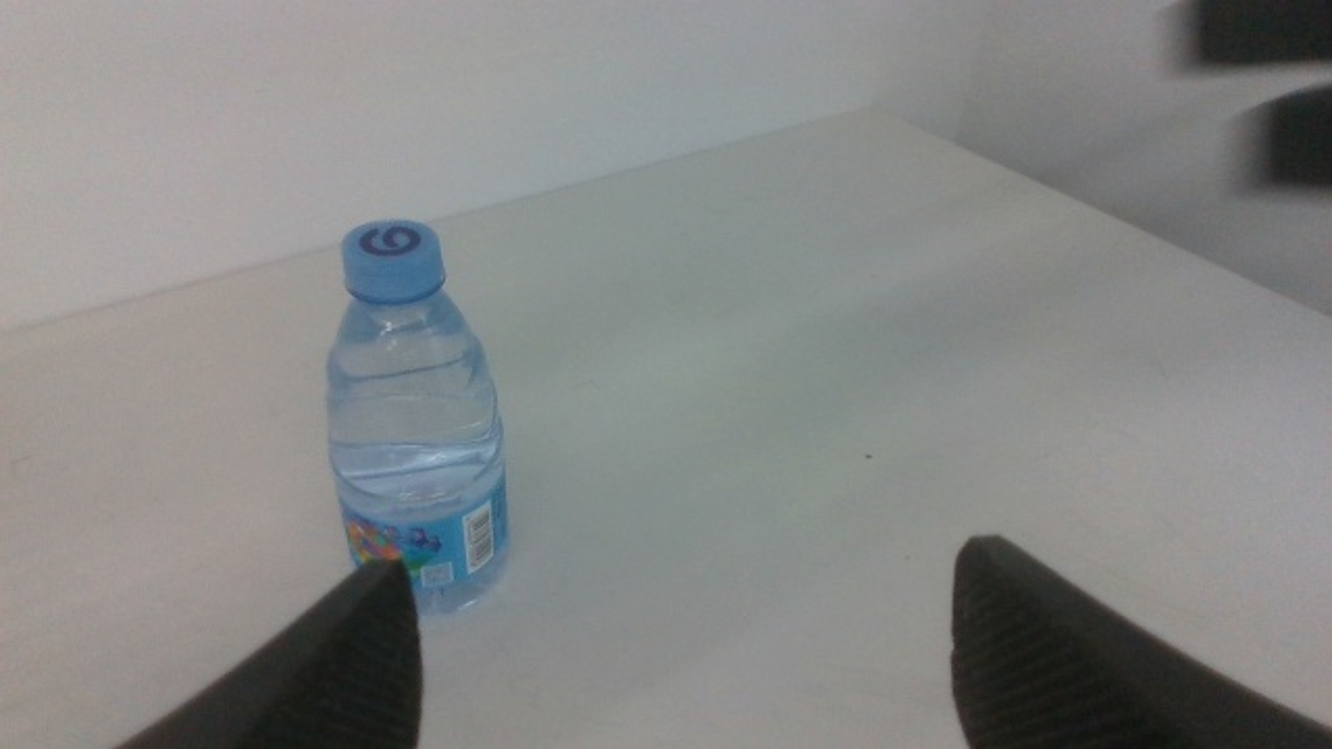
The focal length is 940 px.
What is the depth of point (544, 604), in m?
0.403
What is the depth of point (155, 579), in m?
0.405
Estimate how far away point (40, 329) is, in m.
0.541
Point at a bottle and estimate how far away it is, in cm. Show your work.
Location: (417, 417)
Edge pixels: (327, 419), (498, 409)
Size in the image = sqrt((498 - 327)^2 + (419 - 409)^2) = 171 px
Actual size: about 6.0 cm
Distance from the camera = focal length * actual size / size in the image = 940 * 6.0 / 171 = 33.0 cm
